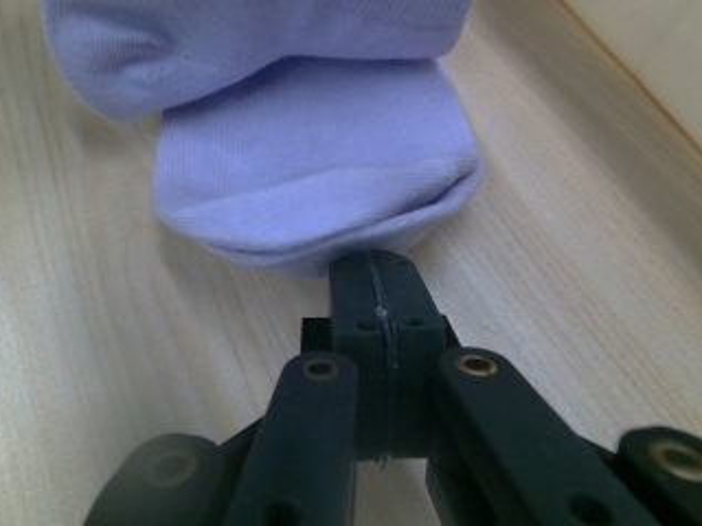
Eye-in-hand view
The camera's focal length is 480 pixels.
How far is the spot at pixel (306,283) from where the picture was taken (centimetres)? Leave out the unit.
12.1
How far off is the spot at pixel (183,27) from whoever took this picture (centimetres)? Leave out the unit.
10.8
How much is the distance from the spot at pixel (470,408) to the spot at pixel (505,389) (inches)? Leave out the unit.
0.3
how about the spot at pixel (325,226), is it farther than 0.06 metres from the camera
yes
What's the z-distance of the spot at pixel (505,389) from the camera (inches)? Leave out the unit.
2.6
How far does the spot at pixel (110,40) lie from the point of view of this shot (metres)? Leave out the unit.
0.099
